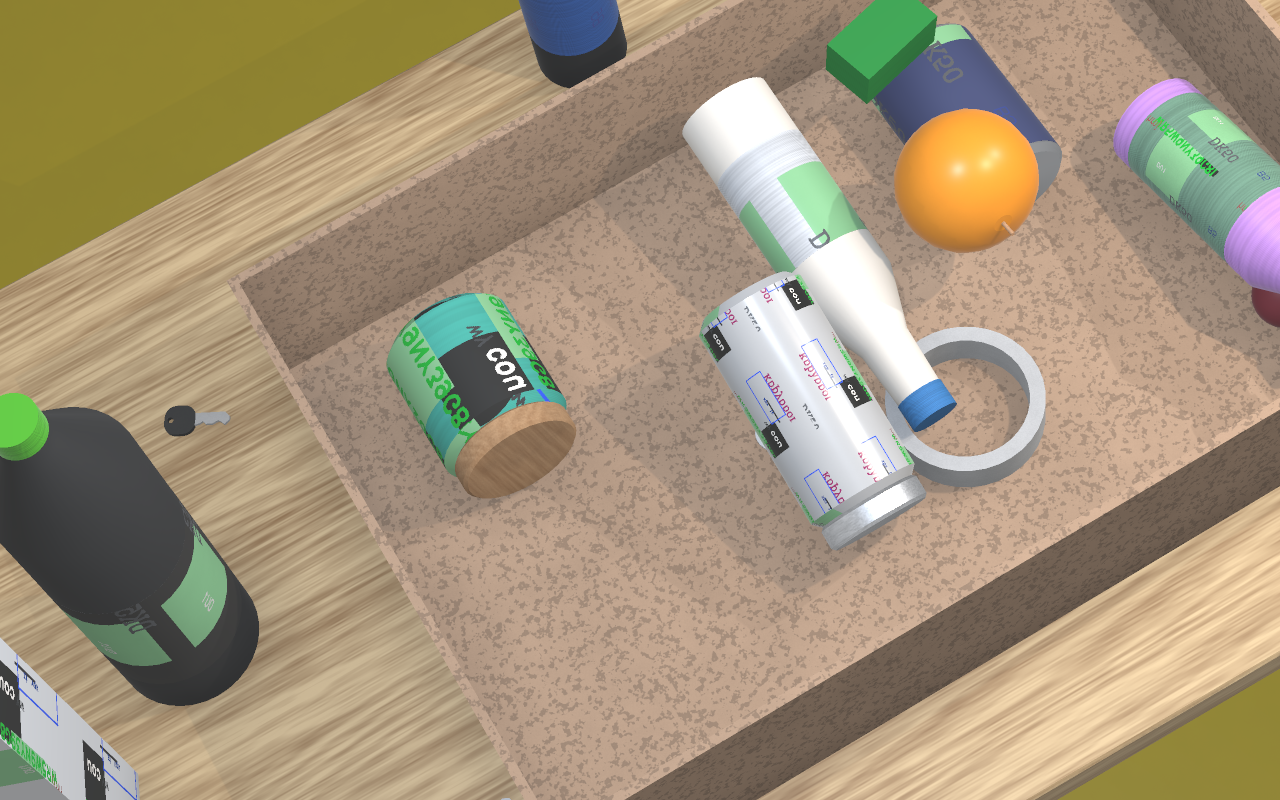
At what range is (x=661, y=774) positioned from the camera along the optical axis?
138.5 centimetres

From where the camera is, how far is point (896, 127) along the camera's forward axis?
1623 mm

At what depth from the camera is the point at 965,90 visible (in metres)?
1.589

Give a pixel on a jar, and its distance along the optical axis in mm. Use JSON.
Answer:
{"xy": [811, 408], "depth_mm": 1495}

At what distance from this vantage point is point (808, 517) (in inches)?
59.70

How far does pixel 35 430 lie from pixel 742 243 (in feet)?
1.681

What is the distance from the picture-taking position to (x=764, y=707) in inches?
54.87

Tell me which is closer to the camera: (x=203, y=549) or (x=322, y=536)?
(x=203, y=549)

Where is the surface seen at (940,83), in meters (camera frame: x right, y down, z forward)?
(0.182, -0.192, 1.594)

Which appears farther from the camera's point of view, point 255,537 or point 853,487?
point 255,537

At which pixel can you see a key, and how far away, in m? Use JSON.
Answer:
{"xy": [190, 420], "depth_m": 1.647}

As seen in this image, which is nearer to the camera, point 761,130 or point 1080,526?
point 1080,526

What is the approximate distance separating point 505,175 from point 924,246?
263mm

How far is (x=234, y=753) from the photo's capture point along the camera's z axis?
155.1 centimetres

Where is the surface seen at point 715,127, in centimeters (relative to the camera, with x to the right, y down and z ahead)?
(4.5, -16.3, 157.2)

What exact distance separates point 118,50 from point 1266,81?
1374 mm

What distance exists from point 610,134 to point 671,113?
4.4 cm

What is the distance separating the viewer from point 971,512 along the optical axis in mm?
1551

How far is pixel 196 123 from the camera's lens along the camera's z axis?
100.74 inches
